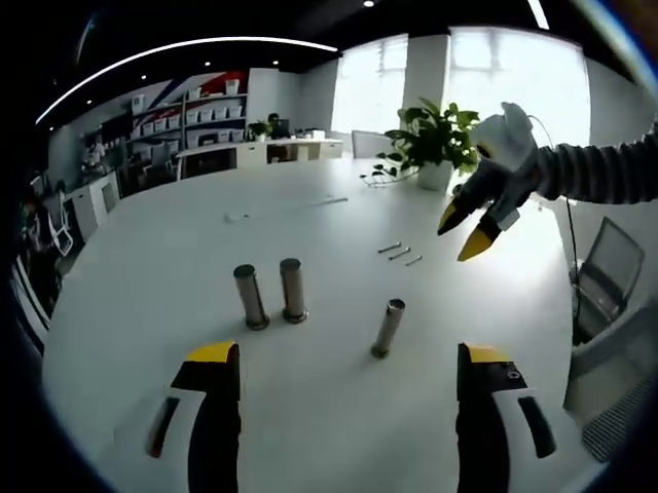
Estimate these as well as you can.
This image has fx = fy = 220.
**which is deeper the spot at pixel (429, 267) or the spot at pixel (452, 351)**
the spot at pixel (429, 267)

**From where this photo was taken, how far away is the spot at pixel (257, 169)? Measure in cm.**
approx. 83.1 centimetres

**distance camera the spot at pixel (369, 185)
Measure in cm.**
approx. 70.3 centimetres

**Which is at less depth: the spot at pixel (379, 345) or the spot at pixel (419, 166)?**
the spot at pixel (379, 345)

**Distance of the spot at pixel (366, 178) from camera < 200 centimetres?**
yes

